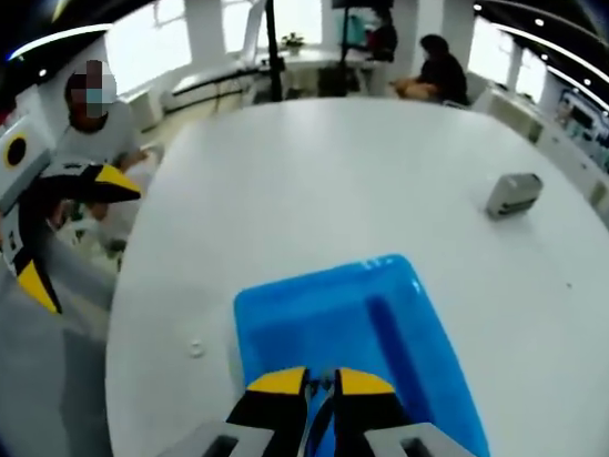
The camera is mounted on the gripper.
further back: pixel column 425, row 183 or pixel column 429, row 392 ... pixel column 425, row 183
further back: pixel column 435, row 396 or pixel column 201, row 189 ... pixel column 201, row 189
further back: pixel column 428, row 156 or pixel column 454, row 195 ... pixel column 428, row 156
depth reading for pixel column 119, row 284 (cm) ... 21.2
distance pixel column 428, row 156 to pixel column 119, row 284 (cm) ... 50.6
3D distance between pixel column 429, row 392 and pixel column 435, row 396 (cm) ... 0.7
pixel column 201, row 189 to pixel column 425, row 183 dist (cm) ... 32.6
